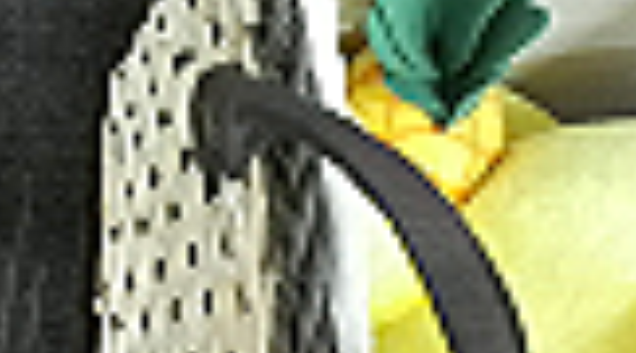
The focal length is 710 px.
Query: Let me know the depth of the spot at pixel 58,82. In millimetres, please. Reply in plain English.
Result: The camera sees the spot at pixel 58,82 at a depth of 338 millimetres.
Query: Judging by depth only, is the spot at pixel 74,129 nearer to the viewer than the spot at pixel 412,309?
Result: No.
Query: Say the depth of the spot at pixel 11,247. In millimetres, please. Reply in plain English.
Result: As far as I can tell, the spot at pixel 11,247 is 326 millimetres from the camera.
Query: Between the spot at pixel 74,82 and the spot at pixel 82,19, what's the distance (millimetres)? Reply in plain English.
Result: The spot at pixel 74,82 and the spot at pixel 82,19 sit about 32 millimetres from each other.
